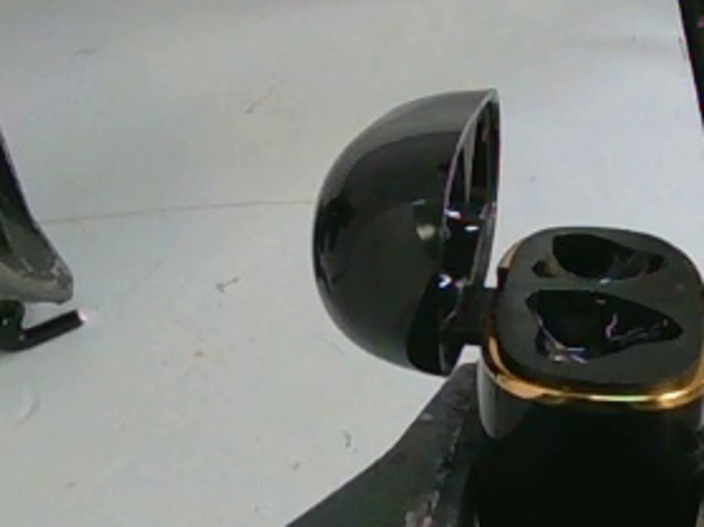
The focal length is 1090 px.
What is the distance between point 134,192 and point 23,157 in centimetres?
3.9

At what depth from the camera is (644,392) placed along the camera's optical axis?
0.09 m

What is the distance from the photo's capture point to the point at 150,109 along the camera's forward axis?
0.42 metres

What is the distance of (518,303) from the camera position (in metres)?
0.10

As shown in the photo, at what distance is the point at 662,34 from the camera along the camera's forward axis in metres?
0.44

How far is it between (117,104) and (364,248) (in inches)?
13.14

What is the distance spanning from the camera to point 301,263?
0.40 meters

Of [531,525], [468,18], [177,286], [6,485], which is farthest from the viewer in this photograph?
[468,18]

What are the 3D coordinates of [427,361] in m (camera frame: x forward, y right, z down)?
(0.104, 0.007, 0.009)

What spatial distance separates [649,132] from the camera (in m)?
0.42

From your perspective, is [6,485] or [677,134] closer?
[6,485]

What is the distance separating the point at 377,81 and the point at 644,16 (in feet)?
0.38

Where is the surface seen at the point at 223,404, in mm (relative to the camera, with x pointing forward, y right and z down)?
(376, -40, 46)

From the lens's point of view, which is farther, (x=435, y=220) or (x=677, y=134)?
(x=677, y=134)

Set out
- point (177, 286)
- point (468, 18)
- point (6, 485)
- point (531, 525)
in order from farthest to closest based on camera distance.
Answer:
point (468, 18) → point (177, 286) → point (6, 485) → point (531, 525)

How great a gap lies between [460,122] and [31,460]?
0.952ft

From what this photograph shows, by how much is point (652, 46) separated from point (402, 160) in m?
0.36

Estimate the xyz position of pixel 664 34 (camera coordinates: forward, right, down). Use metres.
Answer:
(0.437, 0.129, -0.096)

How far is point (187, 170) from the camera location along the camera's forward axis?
410 millimetres

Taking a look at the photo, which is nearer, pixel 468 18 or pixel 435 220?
pixel 435 220

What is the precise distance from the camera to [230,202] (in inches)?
15.94

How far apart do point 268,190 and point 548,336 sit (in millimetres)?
311

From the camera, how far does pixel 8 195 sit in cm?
35.1
